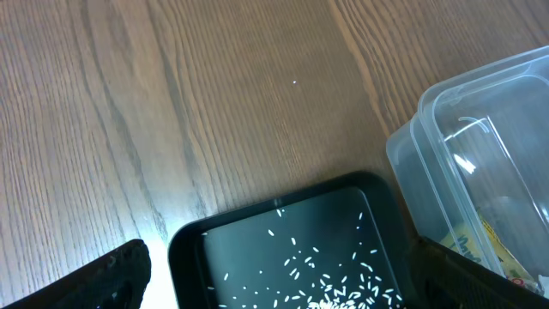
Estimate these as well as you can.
| the black tray @ <226, 245> left-right relation to gripper | Left |
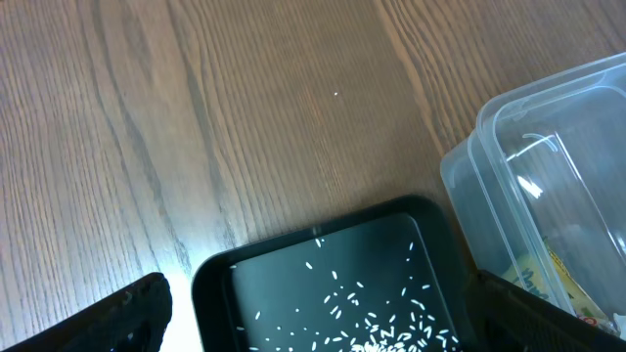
| the black tray @ <257, 279> left-right relation to gripper | Left |
